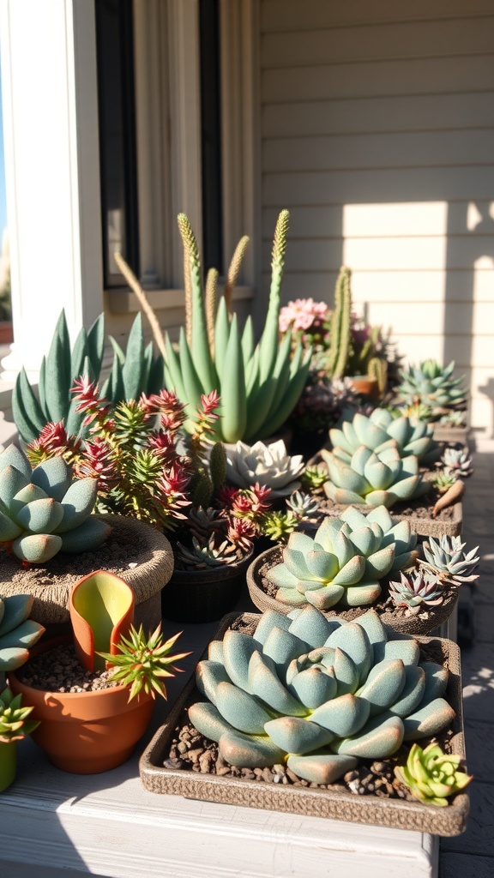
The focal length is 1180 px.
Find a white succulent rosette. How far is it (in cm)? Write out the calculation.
Position in the image: (265, 467)
Edges: (226, 460), (301, 474)
Size in the image = √((301 − 226)² + (474 − 460)²) = 76 px
Physical size ≈ 11.3 cm
Distance = focal length × physical size / size in the image = 1180 × 11.3 / 76 = 175.4 cm
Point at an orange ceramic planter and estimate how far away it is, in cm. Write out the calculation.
Position in the image: (84, 724)
Edges: (9, 683), (135, 741)
Size in the image = √((135 − 9)² + (741 − 683)²) = 139 px
Physical size ≈ 13.7 cm
Distance = focal length × physical size / size in the image = 1180 × 13.7 / 139 = 116.3 cm
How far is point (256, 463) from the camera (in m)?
1.783
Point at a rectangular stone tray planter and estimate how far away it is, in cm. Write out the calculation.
Position in the image: (308, 795)
Edges: (139, 766), (466, 795)
Size in the image = √((466 − 139)² + (795 − 766)²) = 328 px
Physical size ≈ 29.5 cm
Distance = focal length × physical size / size in the image = 1180 × 29.5 / 328 = 106.1 cm
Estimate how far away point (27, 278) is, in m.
2.078
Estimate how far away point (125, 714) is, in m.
1.166
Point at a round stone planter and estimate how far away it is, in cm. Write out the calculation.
Position in the image: (351, 613)
Edges: (247, 580), (444, 622)
Size in the image = √((444 − 247)² + (622 − 580)²) = 201 px
Physical size ≈ 23.3 cm
Distance = focal length × physical size / size in the image = 1180 × 23.3 / 201 = 136.8 cm
